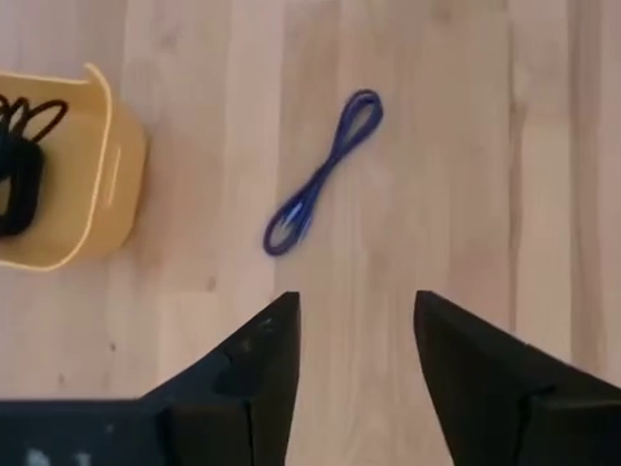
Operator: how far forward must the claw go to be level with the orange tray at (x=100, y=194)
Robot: 18.2 centimetres.
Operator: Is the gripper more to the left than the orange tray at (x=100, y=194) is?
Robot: No.
